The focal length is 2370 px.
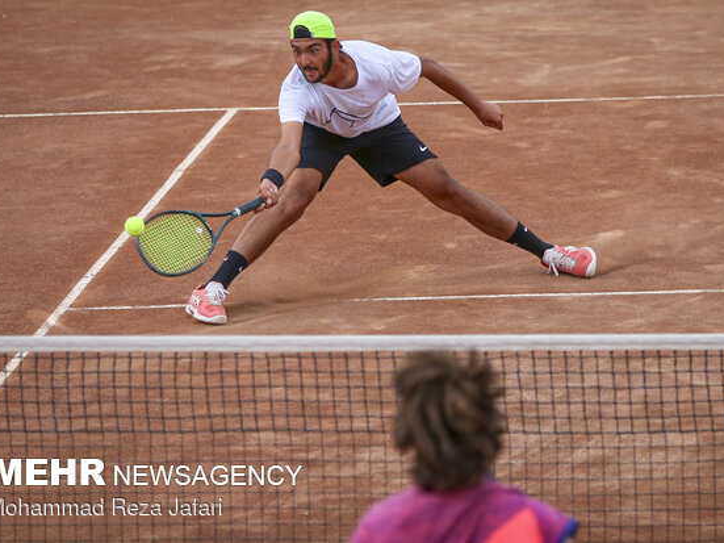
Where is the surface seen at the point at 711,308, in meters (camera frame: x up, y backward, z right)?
(-0.22, -13.90, 2.05)

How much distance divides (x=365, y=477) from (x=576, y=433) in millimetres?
1089

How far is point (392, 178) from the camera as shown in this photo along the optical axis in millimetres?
14742

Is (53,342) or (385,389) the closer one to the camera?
(53,342)

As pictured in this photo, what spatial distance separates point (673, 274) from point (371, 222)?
323cm

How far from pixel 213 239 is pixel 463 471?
8675 mm

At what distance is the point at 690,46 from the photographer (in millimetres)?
28162

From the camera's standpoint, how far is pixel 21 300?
49.8 ft

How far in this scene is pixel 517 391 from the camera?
460 inches

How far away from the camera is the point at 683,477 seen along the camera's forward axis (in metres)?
10.1

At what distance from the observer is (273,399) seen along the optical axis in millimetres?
11650

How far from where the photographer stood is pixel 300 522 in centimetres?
975

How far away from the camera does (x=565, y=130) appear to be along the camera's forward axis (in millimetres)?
21808

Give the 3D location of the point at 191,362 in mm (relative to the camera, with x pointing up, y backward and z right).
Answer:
(-480, -12541, -905)

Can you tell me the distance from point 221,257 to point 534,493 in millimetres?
6757

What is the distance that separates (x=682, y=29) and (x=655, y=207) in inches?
501

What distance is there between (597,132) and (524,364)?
9646 millimetres

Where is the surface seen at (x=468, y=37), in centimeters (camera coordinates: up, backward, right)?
(302, -3061, 138)

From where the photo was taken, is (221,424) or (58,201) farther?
(58,201)

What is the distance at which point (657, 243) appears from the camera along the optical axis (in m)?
16.3

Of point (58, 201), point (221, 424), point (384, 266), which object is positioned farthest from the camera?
point (58, 201)

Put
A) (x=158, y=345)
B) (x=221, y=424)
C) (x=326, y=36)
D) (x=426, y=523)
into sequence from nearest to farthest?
(x=426, y=523)
(x=158, y=345)
(x=221, y=424)
(x=326, y=36)

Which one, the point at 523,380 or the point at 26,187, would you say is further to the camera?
the point at 26,187
